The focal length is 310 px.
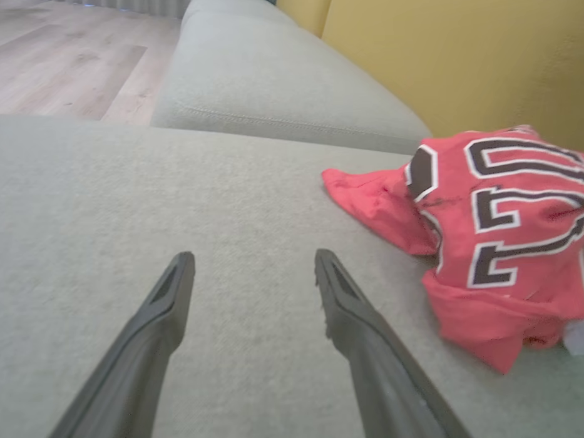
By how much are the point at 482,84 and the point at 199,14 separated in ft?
3.41

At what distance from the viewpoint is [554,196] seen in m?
0.16

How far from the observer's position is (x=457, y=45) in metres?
0.69

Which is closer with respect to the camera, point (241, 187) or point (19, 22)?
point (241, 187)

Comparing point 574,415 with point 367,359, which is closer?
point 367,359

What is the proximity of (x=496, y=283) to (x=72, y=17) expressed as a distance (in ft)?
10.32

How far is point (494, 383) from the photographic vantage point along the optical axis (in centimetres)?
17.4

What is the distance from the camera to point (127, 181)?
23.0 cm

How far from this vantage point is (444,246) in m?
0.18

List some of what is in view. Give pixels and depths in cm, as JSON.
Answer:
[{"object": "garment", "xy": [509, 239], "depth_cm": 16.0}]

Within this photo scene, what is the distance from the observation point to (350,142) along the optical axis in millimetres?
574

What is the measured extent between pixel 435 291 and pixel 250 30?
99.3 centimetres

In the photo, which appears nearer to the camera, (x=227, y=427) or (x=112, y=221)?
(x=227, y=427)

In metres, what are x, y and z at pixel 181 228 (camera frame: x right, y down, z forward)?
(-0.075, 0.006, 0.202)

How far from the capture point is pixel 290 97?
0.57m

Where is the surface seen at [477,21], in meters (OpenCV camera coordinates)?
(0.364, -0.389, 0.648)

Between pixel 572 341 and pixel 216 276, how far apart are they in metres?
0.22

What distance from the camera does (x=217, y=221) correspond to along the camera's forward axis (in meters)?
0.22
